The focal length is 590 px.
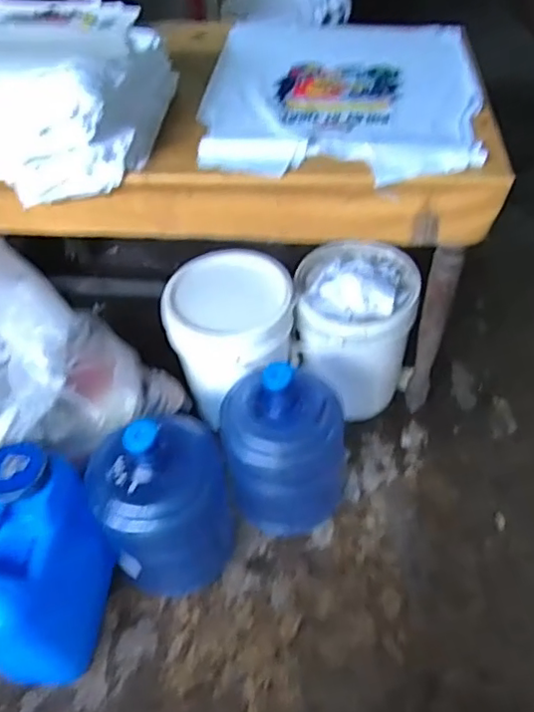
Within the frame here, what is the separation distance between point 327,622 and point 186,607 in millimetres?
309

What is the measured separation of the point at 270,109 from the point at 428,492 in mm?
971

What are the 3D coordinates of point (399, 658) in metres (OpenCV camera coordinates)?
(0.274, 0.624, 1.212)

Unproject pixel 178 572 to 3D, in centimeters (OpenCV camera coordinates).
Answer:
(-18.4, 45.6, 126.8)

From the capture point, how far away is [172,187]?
108.7 centimetres

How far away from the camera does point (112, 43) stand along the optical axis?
43.31 inches

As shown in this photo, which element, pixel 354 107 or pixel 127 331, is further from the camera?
pixel 127 331

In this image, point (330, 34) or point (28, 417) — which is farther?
point (330, 34)

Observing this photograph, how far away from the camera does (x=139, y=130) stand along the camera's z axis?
42.28 inches

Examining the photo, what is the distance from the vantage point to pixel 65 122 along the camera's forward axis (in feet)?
3.134

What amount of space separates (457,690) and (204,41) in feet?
5.136

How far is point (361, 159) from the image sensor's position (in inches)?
41.48

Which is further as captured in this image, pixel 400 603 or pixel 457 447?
pixel 457 447

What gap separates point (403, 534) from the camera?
1374mm

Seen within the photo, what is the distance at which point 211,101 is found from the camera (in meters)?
1.221

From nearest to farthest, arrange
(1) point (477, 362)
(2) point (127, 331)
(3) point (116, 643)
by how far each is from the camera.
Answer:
1. (3) point (116, 643)
2. (1) point (477, 362)
3. (2) point (127, 331)

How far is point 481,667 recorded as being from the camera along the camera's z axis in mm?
1189

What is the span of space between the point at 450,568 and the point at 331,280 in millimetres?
716

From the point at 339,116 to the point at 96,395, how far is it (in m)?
0.739

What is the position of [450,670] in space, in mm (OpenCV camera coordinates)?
(375, 638, 1187)

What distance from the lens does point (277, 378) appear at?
1.150m

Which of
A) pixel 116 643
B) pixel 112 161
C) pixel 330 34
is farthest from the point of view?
pixel 330 34

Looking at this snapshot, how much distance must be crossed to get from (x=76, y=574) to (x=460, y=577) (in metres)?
0.817
